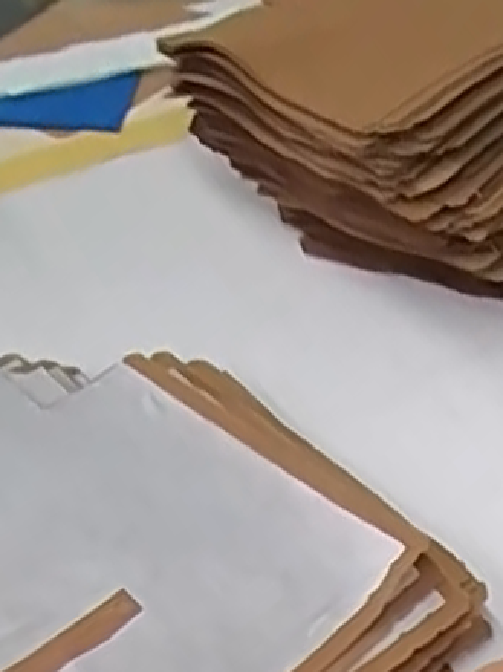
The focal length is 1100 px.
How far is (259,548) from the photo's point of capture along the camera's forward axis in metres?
0.427

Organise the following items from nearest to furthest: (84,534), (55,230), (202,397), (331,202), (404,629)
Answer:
(404,629) → (84,534) → (202,397) → (331,202) → (55,230)

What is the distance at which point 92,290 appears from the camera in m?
0.805

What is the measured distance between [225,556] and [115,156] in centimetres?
37.9

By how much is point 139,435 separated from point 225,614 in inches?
4.37

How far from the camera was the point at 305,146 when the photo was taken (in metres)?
0.576

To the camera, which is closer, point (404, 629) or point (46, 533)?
point (404, 629)

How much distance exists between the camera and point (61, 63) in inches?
31.10

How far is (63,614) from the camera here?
41.8 centimetres

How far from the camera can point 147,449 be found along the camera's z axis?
0.481 m

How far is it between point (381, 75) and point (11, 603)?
358mm

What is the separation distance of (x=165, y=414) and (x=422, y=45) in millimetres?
273

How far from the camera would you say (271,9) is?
2.147ft

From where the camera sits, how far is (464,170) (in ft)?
1.758

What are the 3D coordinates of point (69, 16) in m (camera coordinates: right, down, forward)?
(-0.149, -0.261, 0.922)

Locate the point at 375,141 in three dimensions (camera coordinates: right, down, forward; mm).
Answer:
(59, -93, 531)

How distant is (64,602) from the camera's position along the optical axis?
0.421 metres

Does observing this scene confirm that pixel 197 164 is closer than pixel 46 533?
No

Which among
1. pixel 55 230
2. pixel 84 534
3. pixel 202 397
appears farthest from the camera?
pixel 55 230

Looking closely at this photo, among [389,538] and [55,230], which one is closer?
[389,538]

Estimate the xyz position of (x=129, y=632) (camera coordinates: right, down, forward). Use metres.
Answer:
(-0.045, 0.110, 0.404)

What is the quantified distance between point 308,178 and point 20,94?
0.285 metres

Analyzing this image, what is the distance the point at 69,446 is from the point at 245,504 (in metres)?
0.091
